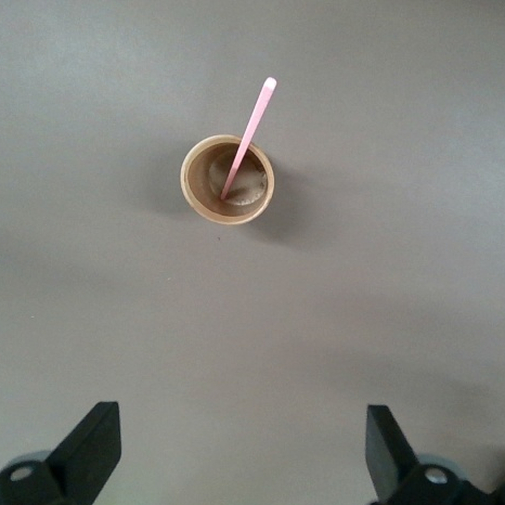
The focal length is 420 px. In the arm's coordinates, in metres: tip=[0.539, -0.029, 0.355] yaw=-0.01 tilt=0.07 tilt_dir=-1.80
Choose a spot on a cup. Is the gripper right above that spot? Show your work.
Cup: pixel (246, 189)
Spot straight below the gripper: (267, 255)
Offset right in the image ≈ -0.023 m
Offset up in the image ≈ 0.082 m
Image right, in the arm's axes = (cos(yaw), sin(yaw)) = (cos(-0.01), sin(-0.01)) = (1.000, -0.010)
Image up, in the arm's axes = (-sin(yaw), cos(yaw)) = (0.010, 1.000)
Move = offset right * image right + offset up * image up = -0.023 * (1.000, -0.010) + 0.082 * (0.010, 1.000) = (-0.022, 0.082) m
Target = tip + move = (0.539, -0.029) + (-0.022, 0.082) = (0.517, 0.053) m
Length of the move = sqrt((-0.022)^2 + 0.082^2) = 0.085 m
Lined up (within 0.02 m)? 0.085 >= 0.02, so no
